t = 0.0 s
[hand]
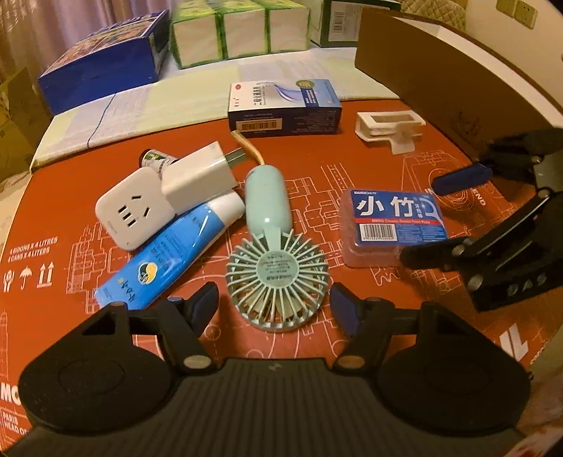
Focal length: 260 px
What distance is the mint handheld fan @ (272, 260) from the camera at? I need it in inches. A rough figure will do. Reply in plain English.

It's about 6 inches away.

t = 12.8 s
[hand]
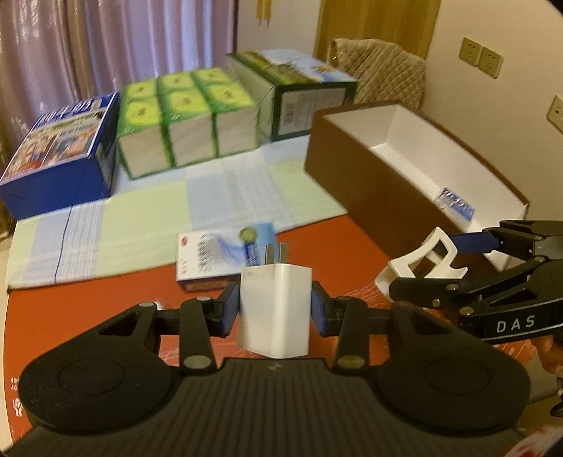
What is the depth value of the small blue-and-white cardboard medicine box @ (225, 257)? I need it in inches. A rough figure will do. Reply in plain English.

Around 11 inches.

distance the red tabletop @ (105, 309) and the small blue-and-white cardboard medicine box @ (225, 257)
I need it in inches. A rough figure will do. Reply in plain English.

They're about 7 inches apart.

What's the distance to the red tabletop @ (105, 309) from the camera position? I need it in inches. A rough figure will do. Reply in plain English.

10 inches from the camera.

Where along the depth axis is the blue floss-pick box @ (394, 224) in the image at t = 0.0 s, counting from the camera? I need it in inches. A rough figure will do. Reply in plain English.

Its depth is about 7 inches.

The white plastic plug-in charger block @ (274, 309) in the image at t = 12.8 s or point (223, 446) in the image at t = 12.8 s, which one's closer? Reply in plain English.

Point (223, 446) in the image at t = 12.8 s is closer to the camera.

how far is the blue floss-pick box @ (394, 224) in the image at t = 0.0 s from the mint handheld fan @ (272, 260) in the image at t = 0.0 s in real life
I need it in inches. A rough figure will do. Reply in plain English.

roughly 4 inches

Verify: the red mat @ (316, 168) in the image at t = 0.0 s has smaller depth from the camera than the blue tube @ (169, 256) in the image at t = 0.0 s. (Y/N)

N

